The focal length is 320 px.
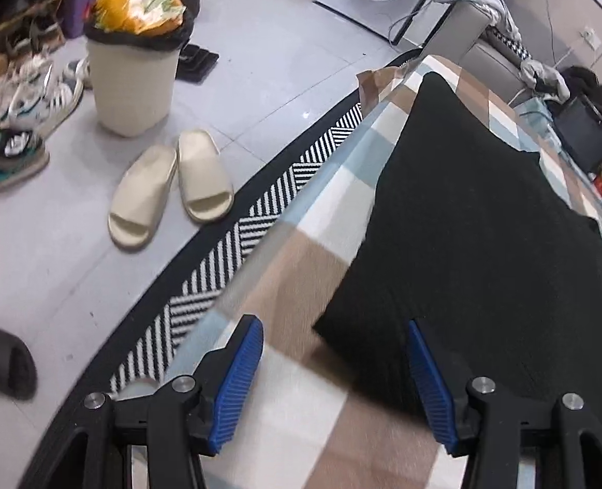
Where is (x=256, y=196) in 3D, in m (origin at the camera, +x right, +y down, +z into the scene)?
(-0.132, -0.140, 0.937)

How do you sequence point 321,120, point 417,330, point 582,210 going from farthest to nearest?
point 321,120
point 582,210
point 417,330

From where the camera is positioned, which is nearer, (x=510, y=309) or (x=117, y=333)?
(x=510, y=309)

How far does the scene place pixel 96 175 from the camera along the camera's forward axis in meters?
0.802

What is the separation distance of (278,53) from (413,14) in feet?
3.868

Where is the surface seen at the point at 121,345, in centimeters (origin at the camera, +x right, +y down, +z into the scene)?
(-41.6, 22.9, 63.4)

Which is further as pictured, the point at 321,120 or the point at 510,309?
the point at 321,120

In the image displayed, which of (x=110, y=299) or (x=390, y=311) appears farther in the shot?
(x=110, y=299)

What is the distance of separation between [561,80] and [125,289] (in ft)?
7.972

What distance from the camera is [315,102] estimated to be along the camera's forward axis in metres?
1.284

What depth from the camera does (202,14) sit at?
1.450 meters

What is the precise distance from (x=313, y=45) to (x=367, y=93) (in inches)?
47.25

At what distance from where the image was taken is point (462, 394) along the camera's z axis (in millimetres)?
68

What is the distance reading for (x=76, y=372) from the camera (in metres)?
0.564

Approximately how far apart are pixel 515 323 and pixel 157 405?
224 millimetres

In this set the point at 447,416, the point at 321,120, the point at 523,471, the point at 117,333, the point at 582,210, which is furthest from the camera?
the point at 321,120

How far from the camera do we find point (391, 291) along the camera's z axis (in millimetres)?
180

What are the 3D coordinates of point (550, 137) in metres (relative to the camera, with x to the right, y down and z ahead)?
(0.942, -0.416, 0.904)

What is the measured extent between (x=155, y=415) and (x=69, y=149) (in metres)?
1.083

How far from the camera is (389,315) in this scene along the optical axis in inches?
6.84

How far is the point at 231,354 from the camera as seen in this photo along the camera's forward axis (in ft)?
0.302

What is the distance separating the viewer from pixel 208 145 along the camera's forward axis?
908 millimetres

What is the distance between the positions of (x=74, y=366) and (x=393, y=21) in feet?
8.502
